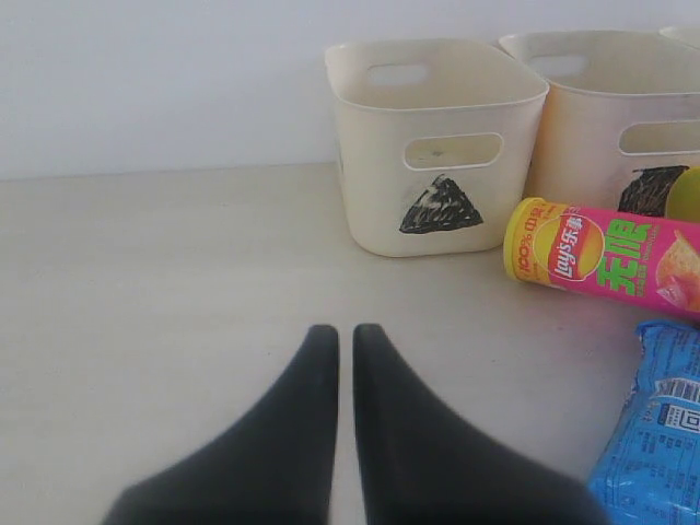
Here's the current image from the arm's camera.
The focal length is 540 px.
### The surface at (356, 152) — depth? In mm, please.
443 millimeters

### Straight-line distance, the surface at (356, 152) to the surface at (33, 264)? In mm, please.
320 millimeters

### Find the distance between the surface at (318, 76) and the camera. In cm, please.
63.6 centimeters

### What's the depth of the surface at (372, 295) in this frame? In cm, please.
44.7 centimeters

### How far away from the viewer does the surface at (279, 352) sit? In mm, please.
391 millimeters

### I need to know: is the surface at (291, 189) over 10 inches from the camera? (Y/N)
Y

